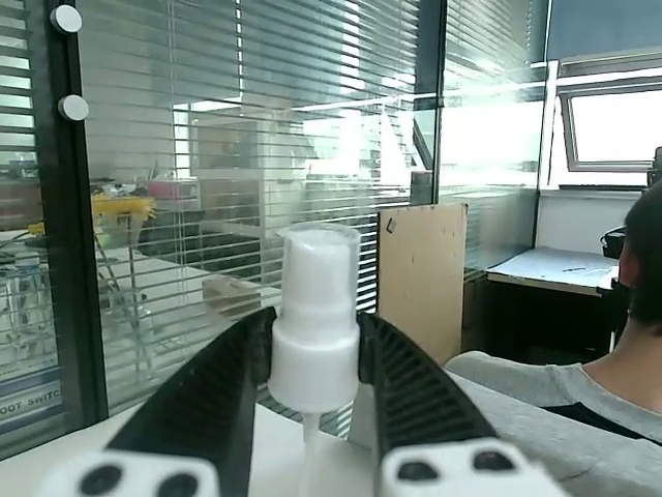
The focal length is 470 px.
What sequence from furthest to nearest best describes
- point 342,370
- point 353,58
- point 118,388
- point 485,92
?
point 485,92, point 353,58, point 118,388, point 342,370

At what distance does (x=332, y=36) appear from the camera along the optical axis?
910 mm

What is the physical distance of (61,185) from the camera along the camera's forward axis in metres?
0.583

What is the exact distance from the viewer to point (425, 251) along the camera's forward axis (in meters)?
1.172

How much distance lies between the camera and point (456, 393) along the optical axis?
9.8 centimetres

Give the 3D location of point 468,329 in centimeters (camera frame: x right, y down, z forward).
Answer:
(40.2, 25.6, 147.4)

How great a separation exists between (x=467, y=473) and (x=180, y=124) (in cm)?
70.9

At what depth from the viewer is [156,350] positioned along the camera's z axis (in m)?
0.712

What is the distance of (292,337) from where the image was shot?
0.125 m

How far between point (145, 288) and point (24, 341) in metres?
0.160

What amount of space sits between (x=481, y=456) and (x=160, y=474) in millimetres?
52

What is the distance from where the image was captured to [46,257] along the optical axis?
586 millimetres

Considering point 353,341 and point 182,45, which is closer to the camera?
point 353,341

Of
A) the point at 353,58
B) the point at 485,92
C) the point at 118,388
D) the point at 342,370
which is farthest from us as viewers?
the point at 485,92

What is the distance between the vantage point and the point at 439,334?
127.5 cm

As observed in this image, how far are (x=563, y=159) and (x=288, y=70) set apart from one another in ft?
4.690

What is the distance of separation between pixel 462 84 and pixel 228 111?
782 millimetres

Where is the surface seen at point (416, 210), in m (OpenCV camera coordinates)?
(0.182, -0.092, 1.122)

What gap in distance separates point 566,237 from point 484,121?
768mm

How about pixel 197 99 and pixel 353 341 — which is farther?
pixel 197 99

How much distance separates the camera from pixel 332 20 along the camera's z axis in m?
0.905

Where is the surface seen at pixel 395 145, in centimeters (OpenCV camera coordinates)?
(12.9, -24.3, 109.9)

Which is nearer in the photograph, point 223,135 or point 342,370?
point 342,370
